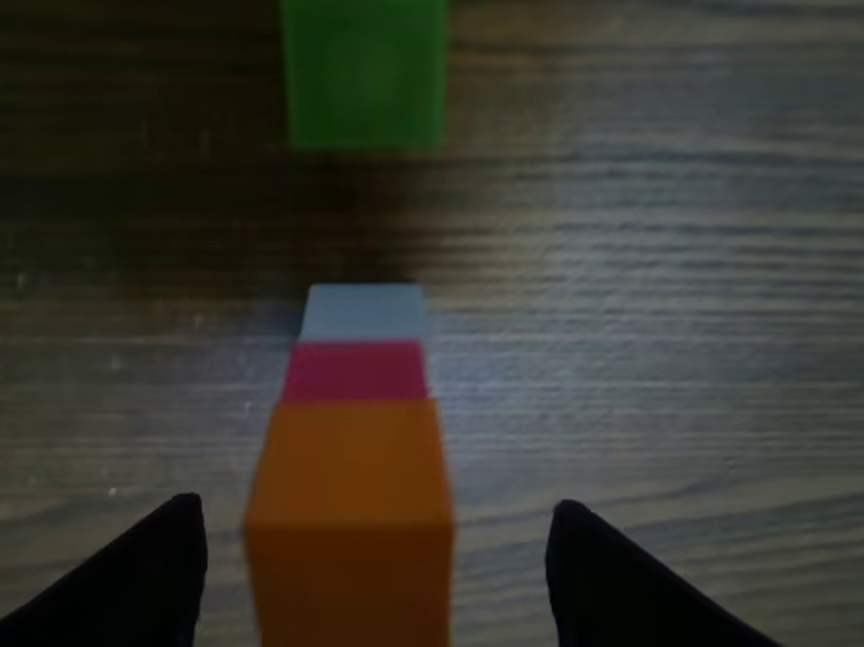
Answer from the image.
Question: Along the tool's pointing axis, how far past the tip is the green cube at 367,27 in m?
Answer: 0.035

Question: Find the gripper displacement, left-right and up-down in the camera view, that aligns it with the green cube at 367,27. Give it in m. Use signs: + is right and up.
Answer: [-0.003, 0.073]

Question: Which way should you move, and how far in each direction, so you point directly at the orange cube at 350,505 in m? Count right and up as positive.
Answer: [-0.002, 0.019]

